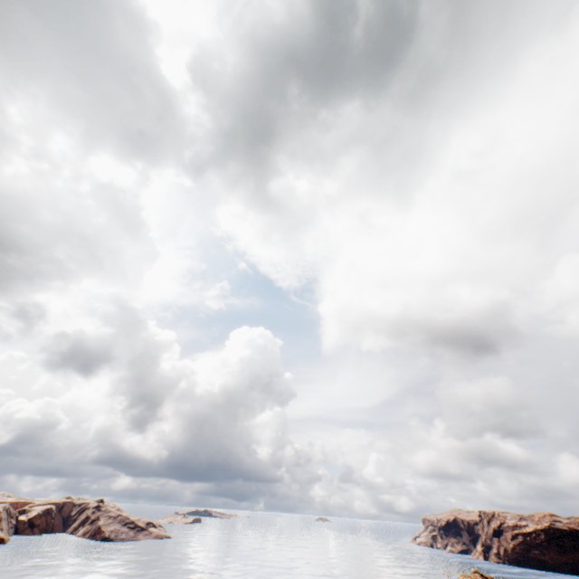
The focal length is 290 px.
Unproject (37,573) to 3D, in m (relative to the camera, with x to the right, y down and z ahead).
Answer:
(-49.20, 55.38, 56.53)

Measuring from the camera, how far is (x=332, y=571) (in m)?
74.7

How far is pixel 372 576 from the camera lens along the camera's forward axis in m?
71.9

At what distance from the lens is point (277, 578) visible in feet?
211

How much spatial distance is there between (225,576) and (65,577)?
3076cm

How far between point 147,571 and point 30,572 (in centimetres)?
2162

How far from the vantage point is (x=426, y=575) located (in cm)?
7681

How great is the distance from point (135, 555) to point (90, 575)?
1025 inches

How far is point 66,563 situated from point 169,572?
24147 mm

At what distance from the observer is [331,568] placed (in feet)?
256

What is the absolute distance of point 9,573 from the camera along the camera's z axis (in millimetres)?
55500

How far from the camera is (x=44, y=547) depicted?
79.6 m

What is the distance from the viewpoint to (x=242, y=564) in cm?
7500

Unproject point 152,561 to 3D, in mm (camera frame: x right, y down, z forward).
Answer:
(-34324, 68082, 72500)

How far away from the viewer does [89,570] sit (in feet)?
200

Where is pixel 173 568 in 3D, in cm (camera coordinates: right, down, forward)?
(-2678, 6429, 6669)
